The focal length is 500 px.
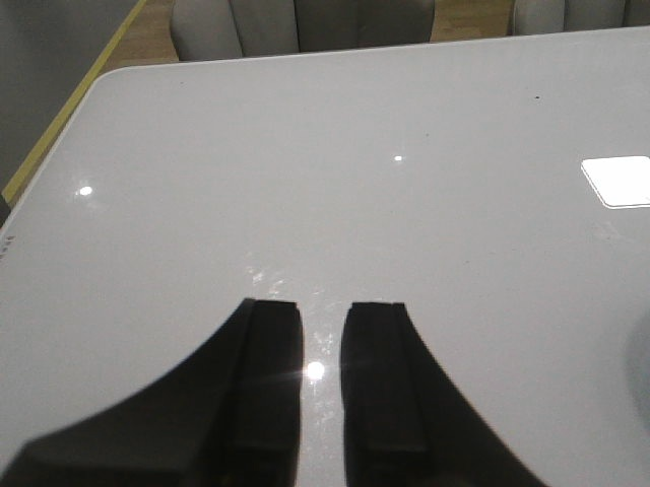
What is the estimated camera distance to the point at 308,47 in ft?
3.353

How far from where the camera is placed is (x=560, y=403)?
34.9 cm

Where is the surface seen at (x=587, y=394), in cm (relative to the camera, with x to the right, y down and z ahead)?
(18.3, 12.2, 35.2)

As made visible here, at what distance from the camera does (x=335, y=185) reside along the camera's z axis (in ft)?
1.780

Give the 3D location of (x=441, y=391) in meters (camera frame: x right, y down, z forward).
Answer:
(0.019, 0.029, 0.084)

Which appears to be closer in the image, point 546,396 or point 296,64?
point 546,396

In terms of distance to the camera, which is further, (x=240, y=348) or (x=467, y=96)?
(x=467, y=96)

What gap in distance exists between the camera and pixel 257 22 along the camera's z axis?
96.3 cm

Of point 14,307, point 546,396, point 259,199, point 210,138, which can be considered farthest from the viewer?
point 210,138

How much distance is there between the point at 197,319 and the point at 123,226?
15.7 cm

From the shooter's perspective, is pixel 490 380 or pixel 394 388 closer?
pixel 394 388

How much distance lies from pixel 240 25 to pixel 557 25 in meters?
0.574

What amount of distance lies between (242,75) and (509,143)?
395 millimetres

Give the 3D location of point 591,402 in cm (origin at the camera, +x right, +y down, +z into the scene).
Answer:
(18.4, 12.6, 34.7)

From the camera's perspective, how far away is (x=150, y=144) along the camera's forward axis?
62.5 centimetres

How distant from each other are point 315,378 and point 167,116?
444 millimetres

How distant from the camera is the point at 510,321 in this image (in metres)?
0.400

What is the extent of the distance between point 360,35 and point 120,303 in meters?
0.738

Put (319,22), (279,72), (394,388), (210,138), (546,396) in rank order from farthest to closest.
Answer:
(319,22) → (279,72) → (210,138) → (546,396) → (394,388)

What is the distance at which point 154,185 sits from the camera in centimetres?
56.4

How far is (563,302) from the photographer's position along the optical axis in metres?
0.409

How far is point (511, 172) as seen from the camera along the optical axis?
1.753ft

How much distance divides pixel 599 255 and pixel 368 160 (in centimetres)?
25.1
